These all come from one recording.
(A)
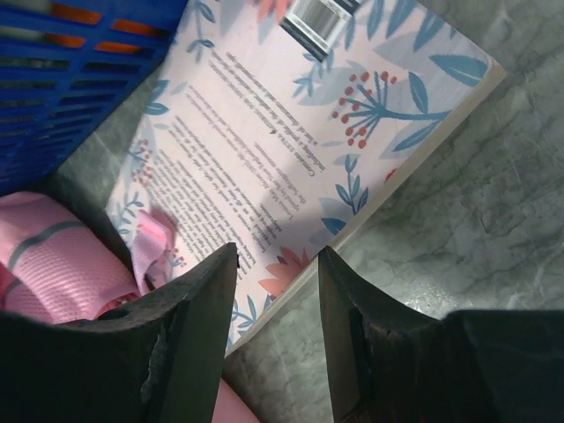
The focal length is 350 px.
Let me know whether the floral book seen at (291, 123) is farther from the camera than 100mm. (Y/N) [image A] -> Y.
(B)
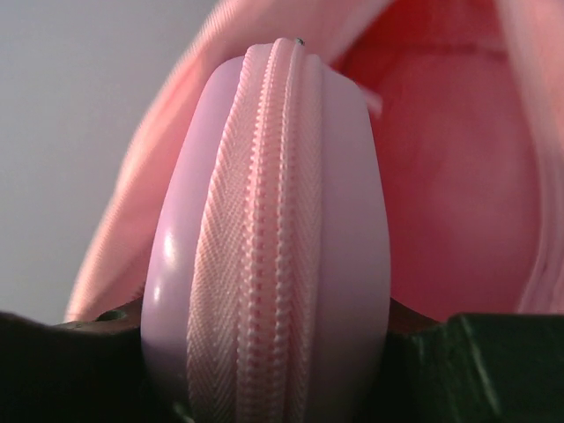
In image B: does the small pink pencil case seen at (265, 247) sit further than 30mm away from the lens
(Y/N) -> Y.
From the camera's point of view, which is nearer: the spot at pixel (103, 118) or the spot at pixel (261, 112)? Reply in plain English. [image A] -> Between the spot at pixel (103, 118) and the spot at pixel (261, 112), the one that comes first in depth is the spot at pixel (261, 112).
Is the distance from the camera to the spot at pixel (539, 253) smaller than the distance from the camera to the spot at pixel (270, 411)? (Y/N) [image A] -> Y.
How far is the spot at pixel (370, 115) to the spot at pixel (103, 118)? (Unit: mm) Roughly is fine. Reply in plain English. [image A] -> The distance of the spot at pixel (370, 115) from the spot at pixel (103, 118) is about 199mm.
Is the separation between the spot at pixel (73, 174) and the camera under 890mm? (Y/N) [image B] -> Y.
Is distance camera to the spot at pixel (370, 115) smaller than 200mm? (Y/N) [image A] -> Y.
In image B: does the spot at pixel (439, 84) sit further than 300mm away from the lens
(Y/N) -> N.
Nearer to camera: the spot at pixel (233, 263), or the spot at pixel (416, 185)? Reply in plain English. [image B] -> For the spot at pixel (233, 263) versus the spot at pixel (416, 185), closer to the camera is the spot at pixel (233, 263).
